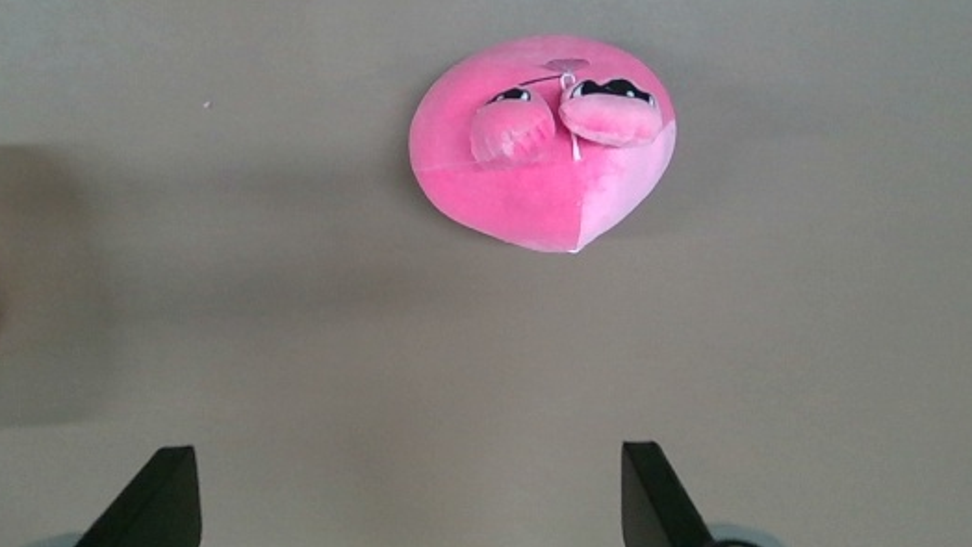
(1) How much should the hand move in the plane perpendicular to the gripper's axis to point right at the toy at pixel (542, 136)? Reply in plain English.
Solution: Shift it 0.059 m to the right and 0.064 m up.
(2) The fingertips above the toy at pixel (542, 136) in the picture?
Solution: No.
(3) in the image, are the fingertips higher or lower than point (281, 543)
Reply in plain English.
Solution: The fingertips are higher in the image.
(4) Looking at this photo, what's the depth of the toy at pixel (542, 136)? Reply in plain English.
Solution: That's 0.393 m.
